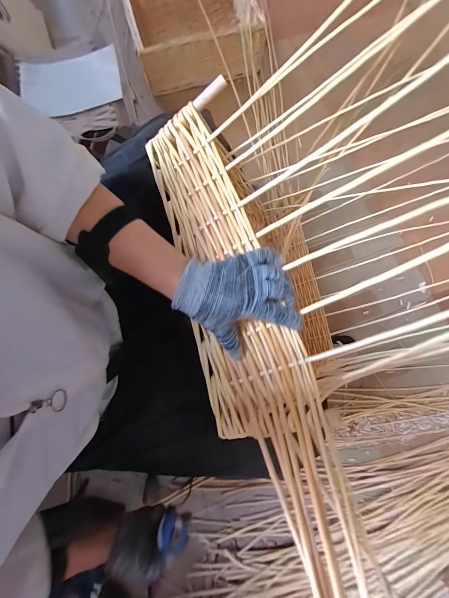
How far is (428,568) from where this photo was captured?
621 millimetres

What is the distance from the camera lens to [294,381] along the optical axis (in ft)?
1.018

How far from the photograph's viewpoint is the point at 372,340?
0.275 metres

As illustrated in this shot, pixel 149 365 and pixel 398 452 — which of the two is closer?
pixel 149 365

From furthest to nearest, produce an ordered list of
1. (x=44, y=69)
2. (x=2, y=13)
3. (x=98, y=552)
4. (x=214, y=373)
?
(x=2, y=13), (x=44, y=69), (x=98, y=552), (x=214, y=373)

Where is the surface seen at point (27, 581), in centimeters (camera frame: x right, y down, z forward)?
(-23.9, 34.3, 32.5)

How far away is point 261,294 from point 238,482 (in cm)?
65.1

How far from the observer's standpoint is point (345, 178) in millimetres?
602

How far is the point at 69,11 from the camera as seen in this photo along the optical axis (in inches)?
37.59

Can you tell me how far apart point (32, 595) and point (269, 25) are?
144.0 cm

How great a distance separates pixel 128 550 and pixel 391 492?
659 mm

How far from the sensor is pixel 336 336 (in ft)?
2.568

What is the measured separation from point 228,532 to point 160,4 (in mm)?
1756

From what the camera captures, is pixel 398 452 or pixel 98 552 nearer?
pixel 98 552

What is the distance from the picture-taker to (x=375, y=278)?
0.288 meters

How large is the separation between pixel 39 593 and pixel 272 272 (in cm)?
50.4

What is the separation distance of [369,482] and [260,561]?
0.334 meters

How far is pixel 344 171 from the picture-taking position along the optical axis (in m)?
0.597

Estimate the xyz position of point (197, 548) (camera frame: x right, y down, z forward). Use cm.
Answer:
(-6.6, 62.3, 66.7)

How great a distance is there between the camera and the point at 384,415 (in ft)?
2.458

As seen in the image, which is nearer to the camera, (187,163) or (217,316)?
(217,316)

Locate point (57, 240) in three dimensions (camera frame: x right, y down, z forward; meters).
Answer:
(-0.181, -0.063, 0.289)

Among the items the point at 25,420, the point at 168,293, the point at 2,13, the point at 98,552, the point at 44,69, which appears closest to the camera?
the point at 25,420
